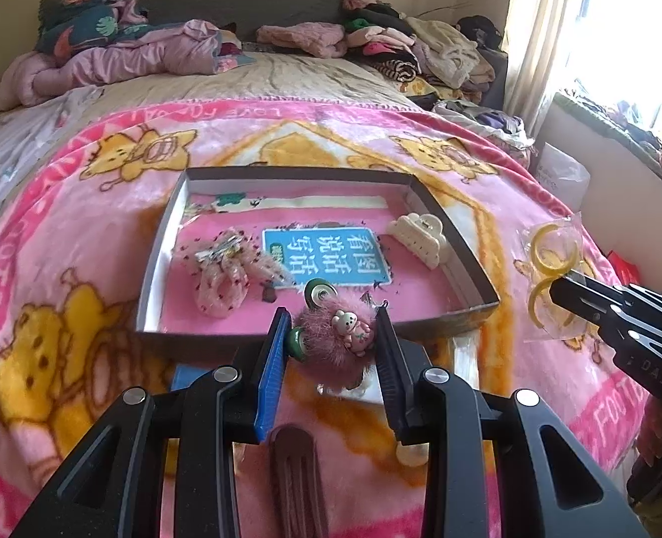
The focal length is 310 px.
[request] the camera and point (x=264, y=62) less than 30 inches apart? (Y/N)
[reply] N
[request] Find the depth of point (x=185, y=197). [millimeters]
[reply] about 335 millimeters
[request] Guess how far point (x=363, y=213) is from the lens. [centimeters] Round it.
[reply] about 38 centimeters
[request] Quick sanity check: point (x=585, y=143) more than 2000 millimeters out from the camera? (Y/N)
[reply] N
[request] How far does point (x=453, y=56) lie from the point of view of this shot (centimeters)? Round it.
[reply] about 132 centimeters
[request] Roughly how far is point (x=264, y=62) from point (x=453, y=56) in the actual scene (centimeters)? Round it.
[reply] about 105 centimeters
